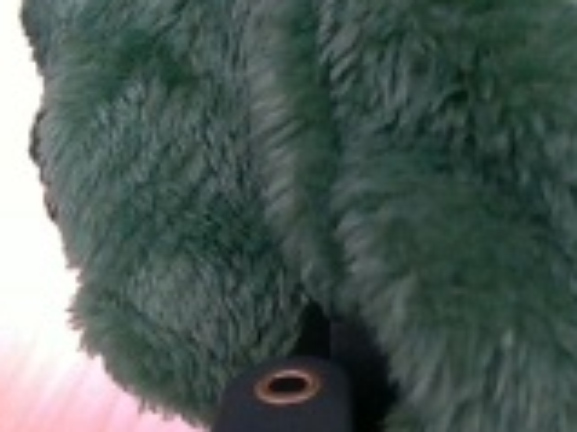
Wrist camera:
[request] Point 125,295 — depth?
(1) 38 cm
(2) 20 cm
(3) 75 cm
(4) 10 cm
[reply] 4
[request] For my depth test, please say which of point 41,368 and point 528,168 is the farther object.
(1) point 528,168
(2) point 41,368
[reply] 2
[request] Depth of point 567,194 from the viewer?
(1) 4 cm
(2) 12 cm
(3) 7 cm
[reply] 3
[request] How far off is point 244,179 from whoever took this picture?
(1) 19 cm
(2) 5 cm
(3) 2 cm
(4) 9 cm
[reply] 4
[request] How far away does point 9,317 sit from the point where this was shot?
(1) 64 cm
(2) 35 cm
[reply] 2
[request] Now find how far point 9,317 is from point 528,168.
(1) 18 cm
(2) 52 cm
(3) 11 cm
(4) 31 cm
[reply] 4
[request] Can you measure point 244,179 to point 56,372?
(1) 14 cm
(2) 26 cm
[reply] 2
